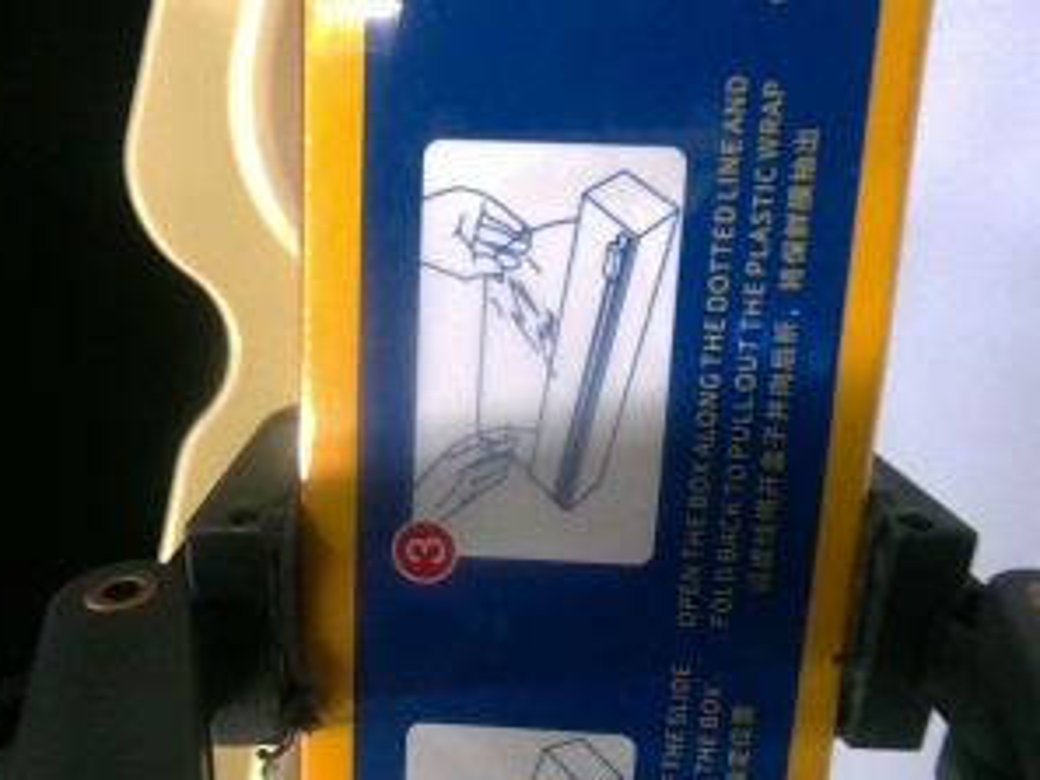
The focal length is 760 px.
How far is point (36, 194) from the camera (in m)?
0.91
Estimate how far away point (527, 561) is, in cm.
7.7
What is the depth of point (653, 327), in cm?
7.2
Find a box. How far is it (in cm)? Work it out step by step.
Position in the image: (607, 169)
Edges: (306, 416), (873, 422)
Apparent span = √((873 − 306)² + (422 − 416)²) = 567 px
Actual span ≈ 5.5 cm
Depth = focal length × actual span ÷ apparent span = 760 × 5.5 ÷ 567 = 7.4 cm
